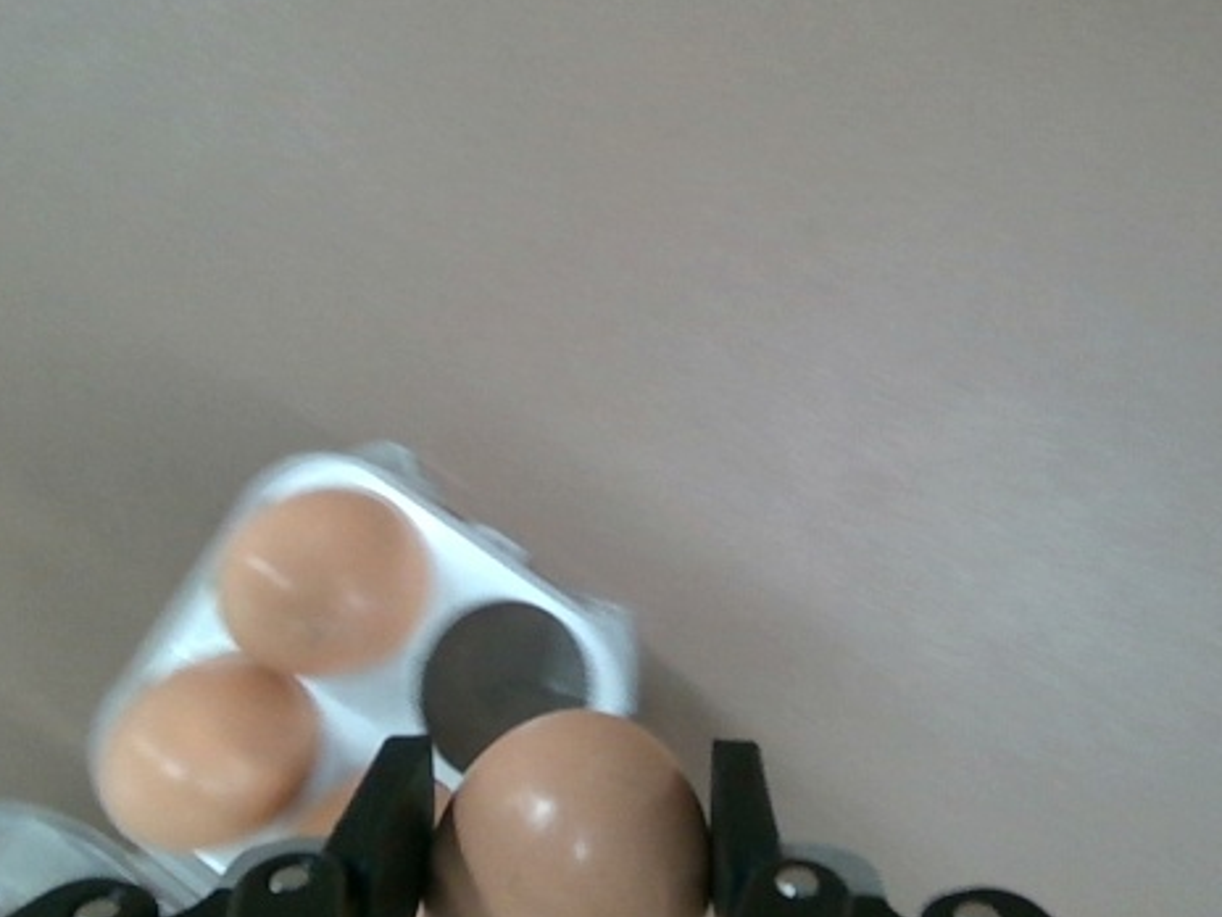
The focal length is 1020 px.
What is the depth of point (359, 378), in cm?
27.8
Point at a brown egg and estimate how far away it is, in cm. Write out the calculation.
Position in the image: (325, 578)
Opposite edges: (217, 582), (430, 582)
Size in the image = 430 − 217 = 213 px
Real size ≈ 4.7 cm
Distance from the camera = focal length × real size ÷ size in the image = 1020 × 4.7 ÷ 213 = 22.5 cm
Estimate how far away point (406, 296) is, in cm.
28.0
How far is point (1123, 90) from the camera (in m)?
0.269
